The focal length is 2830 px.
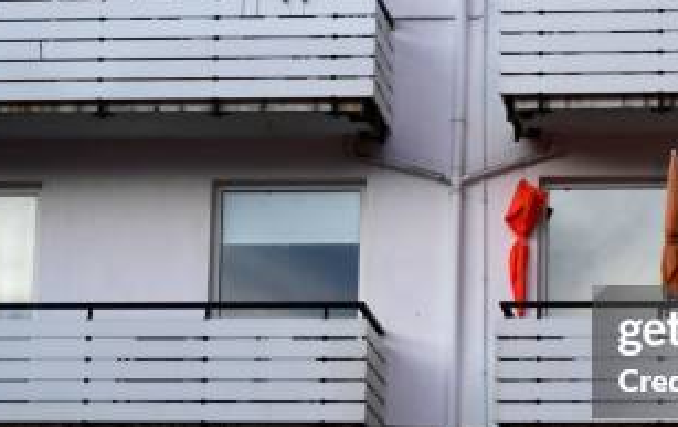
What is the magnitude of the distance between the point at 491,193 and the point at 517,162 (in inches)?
18.2

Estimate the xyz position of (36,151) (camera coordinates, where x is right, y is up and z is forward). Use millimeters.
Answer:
(-3483, 713, 32790)

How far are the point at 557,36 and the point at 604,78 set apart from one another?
2.25ft

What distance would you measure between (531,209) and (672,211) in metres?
2.16

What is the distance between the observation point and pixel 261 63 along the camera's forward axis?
31165 millimetres

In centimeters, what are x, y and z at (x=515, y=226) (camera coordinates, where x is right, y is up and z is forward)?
(198, -15, 3160)

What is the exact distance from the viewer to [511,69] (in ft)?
101

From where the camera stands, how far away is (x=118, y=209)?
106ft

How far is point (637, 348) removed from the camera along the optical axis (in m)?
30.1

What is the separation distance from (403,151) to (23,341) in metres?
4.79

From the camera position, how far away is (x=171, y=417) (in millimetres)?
30369

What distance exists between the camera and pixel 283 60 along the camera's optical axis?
31.1m

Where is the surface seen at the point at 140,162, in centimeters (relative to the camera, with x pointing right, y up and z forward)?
(-227, 58, 3255)

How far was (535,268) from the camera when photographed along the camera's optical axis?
3173cm

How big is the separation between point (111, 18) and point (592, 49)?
536 cm

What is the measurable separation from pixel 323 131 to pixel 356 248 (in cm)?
138

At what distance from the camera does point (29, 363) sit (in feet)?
101

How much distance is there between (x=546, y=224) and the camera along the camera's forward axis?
3196cm
